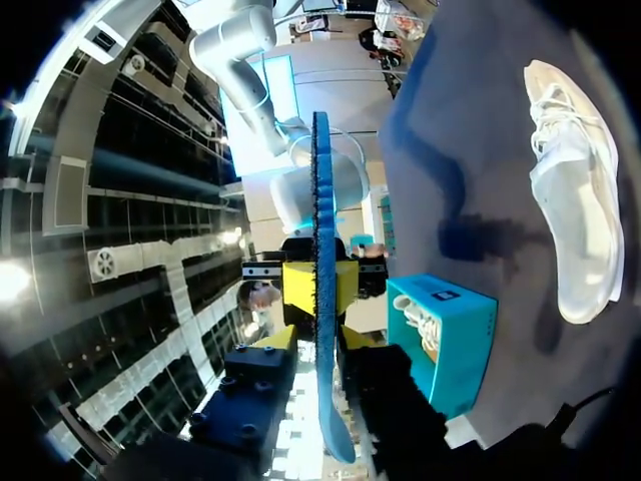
Okay, how far behind pixel (137, 274) does pixel (174, 325) sit?
(1) 1 foot
(2) 2 feet
Answer:
(2) 2 feet
Depth to pixel (182, 115), please.
(1) 23 feet
(2) 13 feet
Answer:
(2) 13 feet
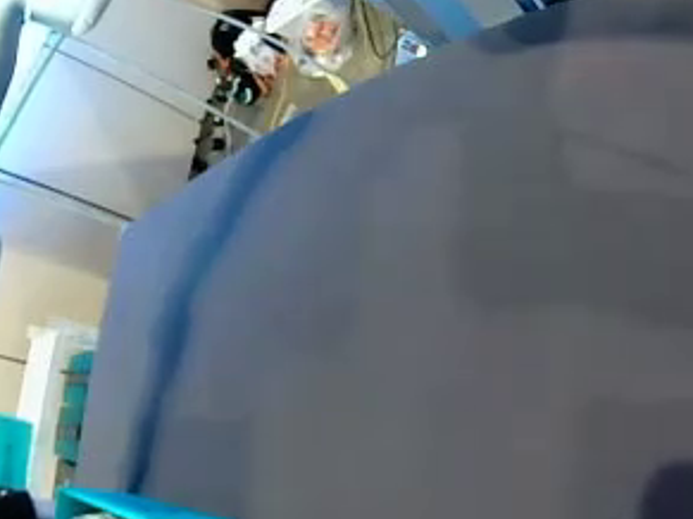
Okay, how far behind pixel (644, 291) does pixel (25, 177) sit?
(1) 5 feet
(2) 12 feet
Answer:
(1) 5 feet
Depth to pixel (144, 398), please. Round it.
Answer:
3 feet
